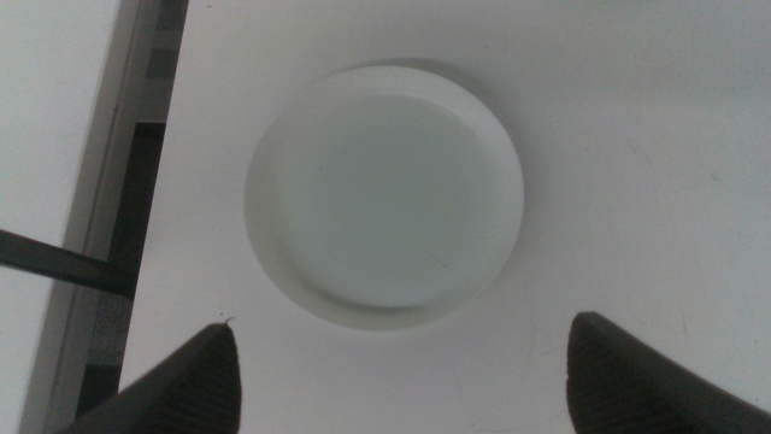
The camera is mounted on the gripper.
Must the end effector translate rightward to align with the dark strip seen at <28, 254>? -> no
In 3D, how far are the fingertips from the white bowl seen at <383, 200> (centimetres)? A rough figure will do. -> roughly 25 cm
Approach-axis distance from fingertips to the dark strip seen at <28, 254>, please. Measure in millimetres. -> roughly 174 mm
